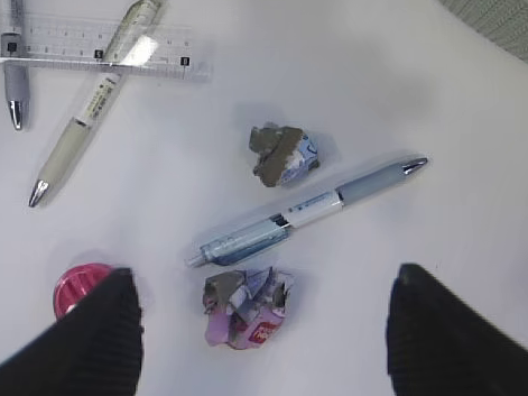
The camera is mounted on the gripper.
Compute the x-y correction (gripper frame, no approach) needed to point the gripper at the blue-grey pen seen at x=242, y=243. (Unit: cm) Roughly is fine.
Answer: Left 1 cm and down 9 cm.
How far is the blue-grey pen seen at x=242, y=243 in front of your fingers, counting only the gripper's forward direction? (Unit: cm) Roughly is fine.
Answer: 16 cm.
